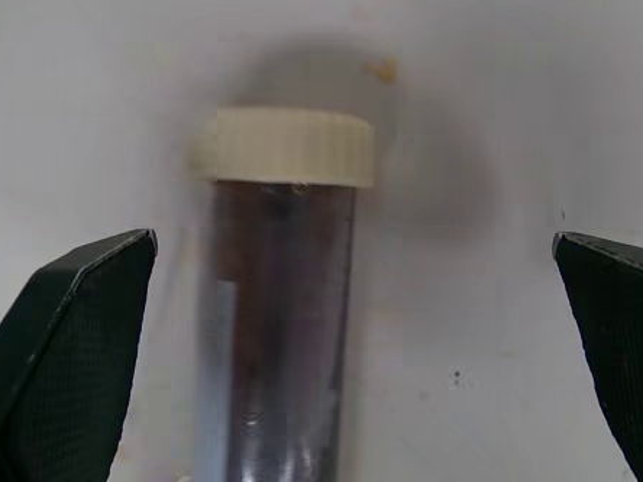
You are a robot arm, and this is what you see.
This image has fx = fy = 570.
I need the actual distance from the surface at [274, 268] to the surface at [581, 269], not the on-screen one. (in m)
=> About 0.052 metres
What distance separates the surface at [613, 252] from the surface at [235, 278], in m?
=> About 0.063 metres
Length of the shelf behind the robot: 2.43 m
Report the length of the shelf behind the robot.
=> 2.43 m
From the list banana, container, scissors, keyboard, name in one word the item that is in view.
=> Container
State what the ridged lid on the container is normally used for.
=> Closing the container
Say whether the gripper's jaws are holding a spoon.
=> No, the jaws are not holding a spoon.
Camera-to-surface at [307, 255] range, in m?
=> About 0.105 metres
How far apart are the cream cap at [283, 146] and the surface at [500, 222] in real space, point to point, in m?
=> About 0.050 metres
